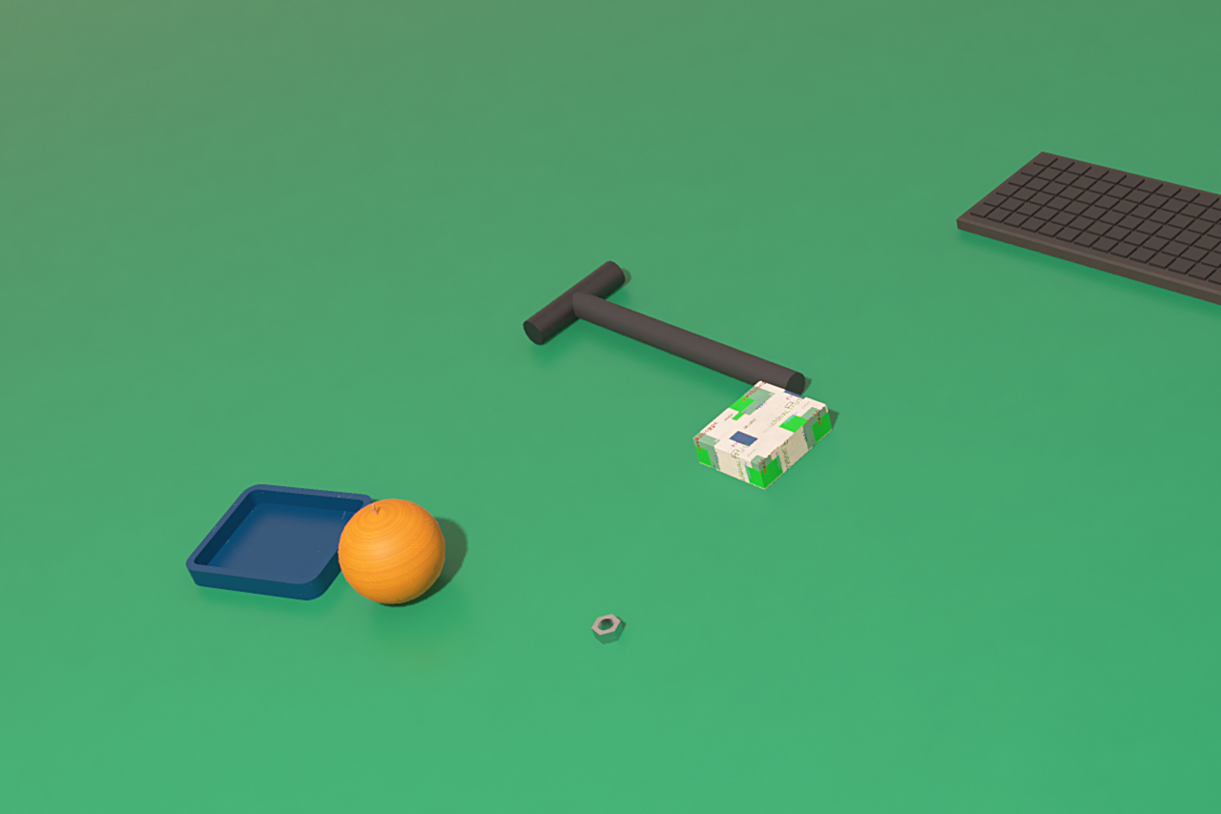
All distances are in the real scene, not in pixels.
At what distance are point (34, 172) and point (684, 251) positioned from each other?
99.3cm

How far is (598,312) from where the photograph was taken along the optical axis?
1.671 meters

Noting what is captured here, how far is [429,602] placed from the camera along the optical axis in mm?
1432

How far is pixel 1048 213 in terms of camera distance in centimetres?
162.5

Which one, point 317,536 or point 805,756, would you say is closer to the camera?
point 805,756

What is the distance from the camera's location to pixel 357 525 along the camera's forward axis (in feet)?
4.623

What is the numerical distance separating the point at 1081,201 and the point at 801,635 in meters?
0.560

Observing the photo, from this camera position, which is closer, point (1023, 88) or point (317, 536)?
point (317, 536)

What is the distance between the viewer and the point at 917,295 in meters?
1.604

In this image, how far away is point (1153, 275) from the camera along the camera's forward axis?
4.981ft

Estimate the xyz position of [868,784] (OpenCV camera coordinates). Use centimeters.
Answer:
(16.8, 24.6, 117.3)

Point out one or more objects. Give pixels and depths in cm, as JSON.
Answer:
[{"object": "hammer", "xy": [651, 332], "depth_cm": 162.2}, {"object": "tray", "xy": [277, 542], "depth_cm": 154.2}]

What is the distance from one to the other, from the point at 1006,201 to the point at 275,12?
128.7 cm

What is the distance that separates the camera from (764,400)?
1488mm

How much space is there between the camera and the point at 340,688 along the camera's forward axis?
1.377 m

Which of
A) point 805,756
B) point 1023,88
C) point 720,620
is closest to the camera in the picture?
point 805,756

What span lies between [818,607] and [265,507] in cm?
53.3

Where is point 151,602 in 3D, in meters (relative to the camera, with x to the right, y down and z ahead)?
(-0.387, 0.165, 1.523)
